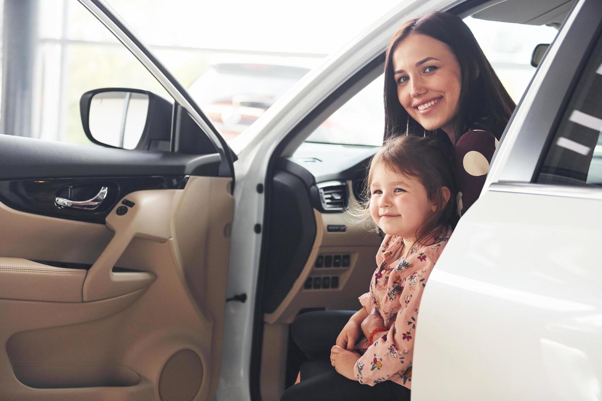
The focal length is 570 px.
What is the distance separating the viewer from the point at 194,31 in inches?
343

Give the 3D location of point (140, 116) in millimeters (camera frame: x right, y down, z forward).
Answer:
(-519, -272, 1850)

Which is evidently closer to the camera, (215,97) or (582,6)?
(582,6)

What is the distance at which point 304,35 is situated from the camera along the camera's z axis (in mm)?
8438

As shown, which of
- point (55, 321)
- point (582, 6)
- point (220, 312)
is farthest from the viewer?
point (220, 312)

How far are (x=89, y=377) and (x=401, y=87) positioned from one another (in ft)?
4.24

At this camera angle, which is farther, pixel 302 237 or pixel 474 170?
pixel 302 237

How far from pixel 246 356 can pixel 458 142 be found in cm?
110

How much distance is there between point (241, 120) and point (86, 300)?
6137mm

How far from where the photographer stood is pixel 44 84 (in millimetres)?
7934

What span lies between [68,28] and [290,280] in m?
7.21

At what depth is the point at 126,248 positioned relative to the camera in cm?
174

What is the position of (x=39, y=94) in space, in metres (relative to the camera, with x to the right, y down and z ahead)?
(-3.33, -1.35, 7.30)

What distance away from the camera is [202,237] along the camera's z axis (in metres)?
1.89

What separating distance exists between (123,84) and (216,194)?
26.5 ft

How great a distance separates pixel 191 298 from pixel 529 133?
3.94 feet

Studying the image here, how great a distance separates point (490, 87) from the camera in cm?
158

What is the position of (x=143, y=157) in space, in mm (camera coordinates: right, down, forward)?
(-501, -137, 1818)

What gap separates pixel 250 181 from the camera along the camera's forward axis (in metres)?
2.04

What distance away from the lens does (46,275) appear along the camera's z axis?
163 centimetres

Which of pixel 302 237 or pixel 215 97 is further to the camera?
pixel 215 97

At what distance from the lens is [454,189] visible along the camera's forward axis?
145 centimetres

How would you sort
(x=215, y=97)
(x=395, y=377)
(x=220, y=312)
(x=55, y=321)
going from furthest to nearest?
(x=215, y=97), (x=220, y=312), (x=55, y=321), (x=395, y=377)
